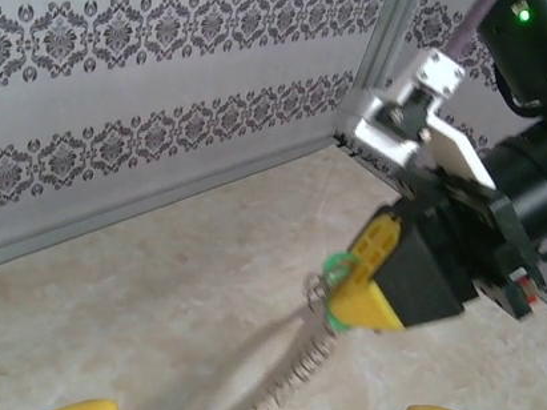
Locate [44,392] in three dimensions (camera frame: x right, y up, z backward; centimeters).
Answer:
(-19.4, -15.8, -42.8)

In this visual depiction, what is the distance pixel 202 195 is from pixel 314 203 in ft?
0.516

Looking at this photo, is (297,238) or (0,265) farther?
(297,238)

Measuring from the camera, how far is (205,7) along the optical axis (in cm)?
57.7

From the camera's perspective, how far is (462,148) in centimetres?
26.1

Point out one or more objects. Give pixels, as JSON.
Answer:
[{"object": "keyring", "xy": [265, 401]}]

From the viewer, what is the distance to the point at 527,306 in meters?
0.259

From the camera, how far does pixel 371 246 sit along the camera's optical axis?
0.291 m

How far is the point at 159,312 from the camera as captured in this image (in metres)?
0.523

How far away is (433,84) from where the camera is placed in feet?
0.817

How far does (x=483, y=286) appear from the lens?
0.275 meters

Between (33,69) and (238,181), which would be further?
(238,181)

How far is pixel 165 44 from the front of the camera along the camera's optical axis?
56.7 centimetres

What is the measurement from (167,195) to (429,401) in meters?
0.394

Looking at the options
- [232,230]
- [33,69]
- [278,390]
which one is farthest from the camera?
[232,230]

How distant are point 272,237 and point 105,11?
31.4 centimetres

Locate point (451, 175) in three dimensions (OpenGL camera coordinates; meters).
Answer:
(0.094, 0.016, -0.280)

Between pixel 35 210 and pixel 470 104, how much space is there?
0.613 meters
